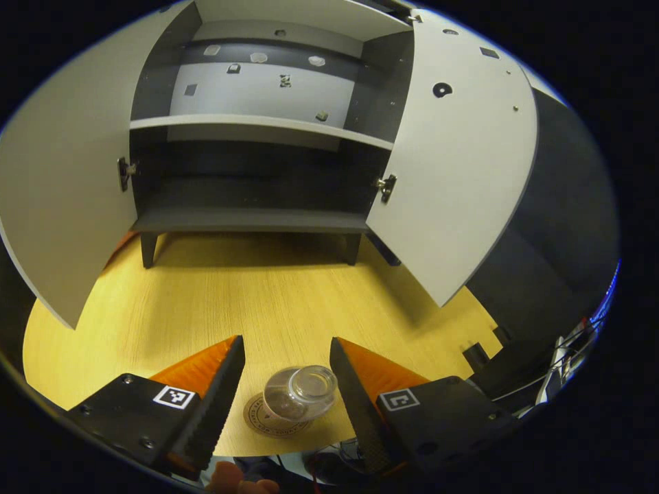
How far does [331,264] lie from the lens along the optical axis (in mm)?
467

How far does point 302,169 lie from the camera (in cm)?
56.0

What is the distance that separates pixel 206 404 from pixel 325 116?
67.3 centimetres

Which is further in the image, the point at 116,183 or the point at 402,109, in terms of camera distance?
the point at 402,109

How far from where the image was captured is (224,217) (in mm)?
315

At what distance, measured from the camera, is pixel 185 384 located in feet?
0.221

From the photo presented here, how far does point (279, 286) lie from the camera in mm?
375

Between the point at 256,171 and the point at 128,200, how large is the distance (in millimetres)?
356

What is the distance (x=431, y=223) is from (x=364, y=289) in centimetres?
20.9

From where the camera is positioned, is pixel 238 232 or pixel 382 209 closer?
pixel 382 209

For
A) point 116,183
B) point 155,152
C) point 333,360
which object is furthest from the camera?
point 155,152

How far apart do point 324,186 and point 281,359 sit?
1.502 feet

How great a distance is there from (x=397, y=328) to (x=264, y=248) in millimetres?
323

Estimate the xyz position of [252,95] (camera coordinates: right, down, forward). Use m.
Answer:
(-0.172, -0.445, 0.410)

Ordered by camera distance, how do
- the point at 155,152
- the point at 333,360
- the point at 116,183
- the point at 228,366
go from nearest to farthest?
1. the point at 228,366
2. the point at 333,360
3. the point at 116,183
4. the point at 155,152

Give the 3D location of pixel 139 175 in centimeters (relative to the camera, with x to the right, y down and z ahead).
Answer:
(-30.9, -14.2, 24.3)

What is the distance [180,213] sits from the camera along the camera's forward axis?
29.1 centimetres

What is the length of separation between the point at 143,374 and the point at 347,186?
57.2 cm

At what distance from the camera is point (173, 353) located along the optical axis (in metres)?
0.209

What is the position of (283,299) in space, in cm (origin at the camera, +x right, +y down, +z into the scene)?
(-7.6, 10.1, 35.3)

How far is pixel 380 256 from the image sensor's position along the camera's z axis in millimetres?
548

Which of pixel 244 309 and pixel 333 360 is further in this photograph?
pixel 244 309

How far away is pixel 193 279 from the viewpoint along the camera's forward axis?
0.325m
